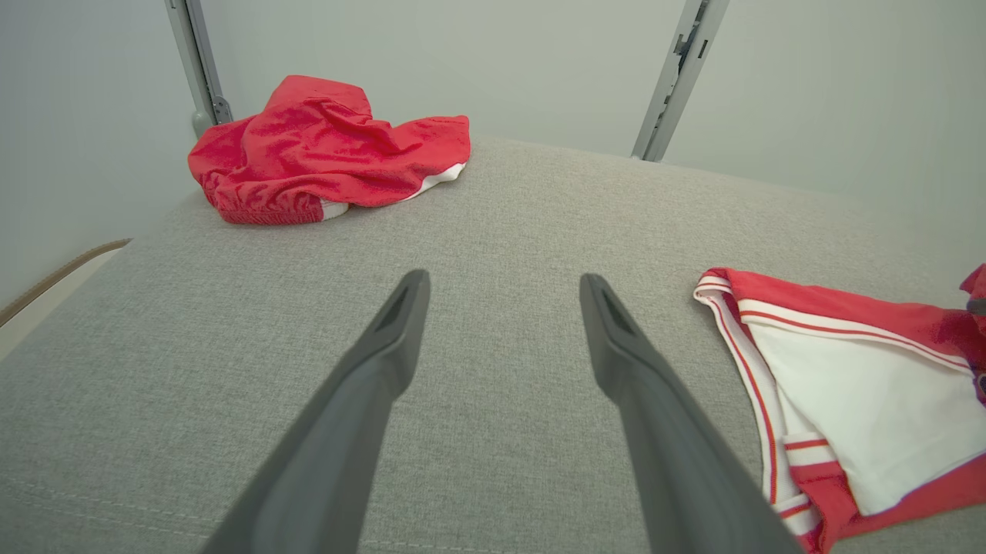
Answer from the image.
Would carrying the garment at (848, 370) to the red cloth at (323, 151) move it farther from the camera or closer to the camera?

farther

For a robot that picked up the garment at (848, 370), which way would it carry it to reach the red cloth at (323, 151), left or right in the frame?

left

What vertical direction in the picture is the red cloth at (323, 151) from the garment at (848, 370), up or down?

up

